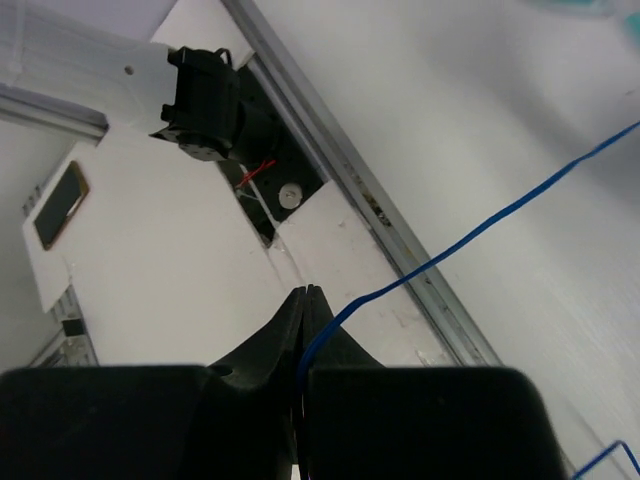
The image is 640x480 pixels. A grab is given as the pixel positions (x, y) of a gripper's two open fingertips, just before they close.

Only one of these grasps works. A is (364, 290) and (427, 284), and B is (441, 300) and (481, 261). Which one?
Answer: A

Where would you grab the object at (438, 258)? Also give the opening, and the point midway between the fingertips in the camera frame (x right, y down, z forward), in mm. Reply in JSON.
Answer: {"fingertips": [[383, 297], [421, 252]], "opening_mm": 41, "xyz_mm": [54, 22, 266]}

